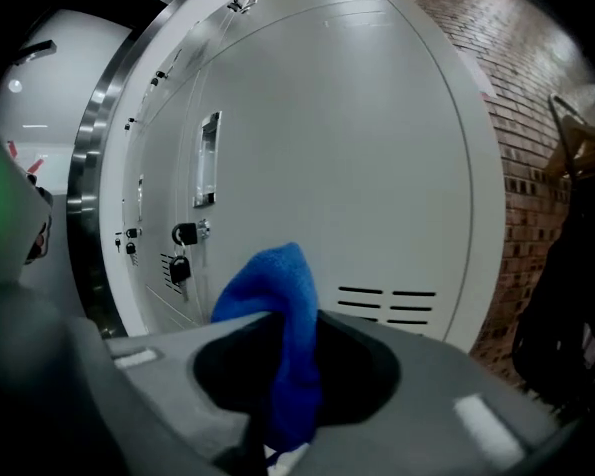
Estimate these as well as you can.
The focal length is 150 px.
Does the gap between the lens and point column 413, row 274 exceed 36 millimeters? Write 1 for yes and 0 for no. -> 1
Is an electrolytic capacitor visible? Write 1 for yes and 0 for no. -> 0
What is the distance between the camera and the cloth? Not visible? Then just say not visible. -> 94 millimeters
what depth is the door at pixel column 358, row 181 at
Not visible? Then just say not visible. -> 90 millimeters
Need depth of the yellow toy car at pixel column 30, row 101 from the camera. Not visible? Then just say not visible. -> not visible
